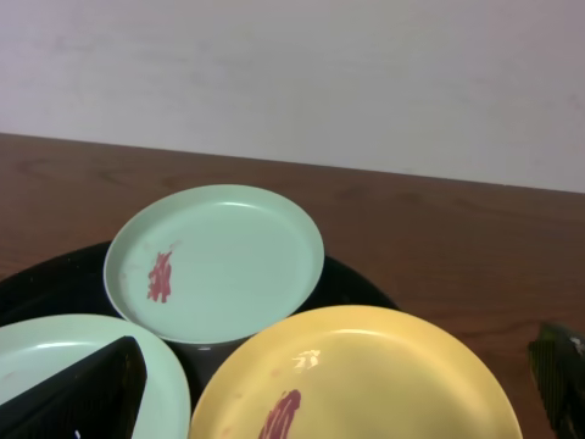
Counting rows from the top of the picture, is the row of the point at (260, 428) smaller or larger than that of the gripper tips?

larger

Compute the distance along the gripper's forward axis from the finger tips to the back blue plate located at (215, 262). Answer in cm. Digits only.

23.6

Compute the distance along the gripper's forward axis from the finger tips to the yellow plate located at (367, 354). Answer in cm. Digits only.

14.6

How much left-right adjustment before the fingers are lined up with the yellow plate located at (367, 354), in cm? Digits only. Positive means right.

2.8

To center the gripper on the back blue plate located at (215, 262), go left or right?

left

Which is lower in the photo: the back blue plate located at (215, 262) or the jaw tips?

the jaw tips

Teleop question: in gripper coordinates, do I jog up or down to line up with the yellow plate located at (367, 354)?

down

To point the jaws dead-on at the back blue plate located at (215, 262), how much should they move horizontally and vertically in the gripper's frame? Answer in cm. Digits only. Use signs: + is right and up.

-10.2, -11.4

